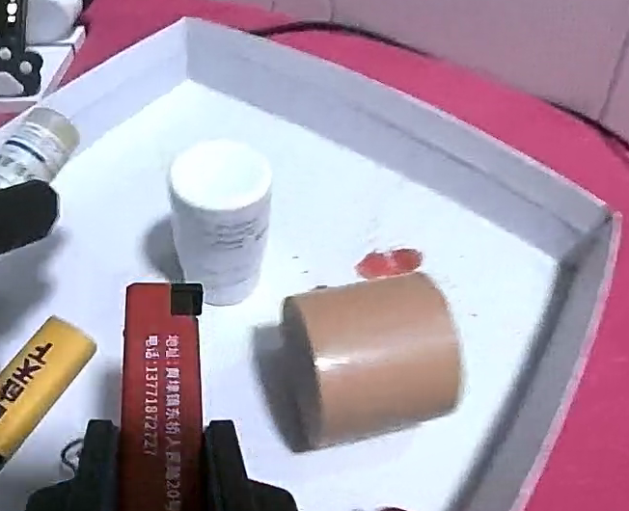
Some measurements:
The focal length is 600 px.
Going straight from the red lighter at column 156, row 403 to the tape roll at column 378, row 360 covers 78 millimetres.
From the yellow lighter at column 21, row 393 to the point at column 165, row 315 it is 91 millimetres.
Measured from the camera, the yellow lighter at column 21, row 393 is 184 millimetres away.
The distance between the lens and the red lighter at column 156, row 403 is 116 millimetres.
The tape roll at column 378, row 360 appears at a camera distance of 174 millimetres.
